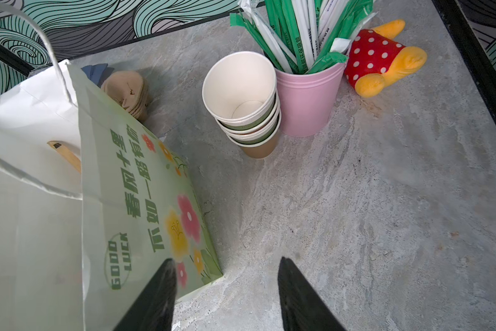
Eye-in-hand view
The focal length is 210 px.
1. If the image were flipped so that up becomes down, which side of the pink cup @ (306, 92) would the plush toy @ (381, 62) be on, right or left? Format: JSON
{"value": "right"}
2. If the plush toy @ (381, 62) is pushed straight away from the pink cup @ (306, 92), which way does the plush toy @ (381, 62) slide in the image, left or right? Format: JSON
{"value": "right"}
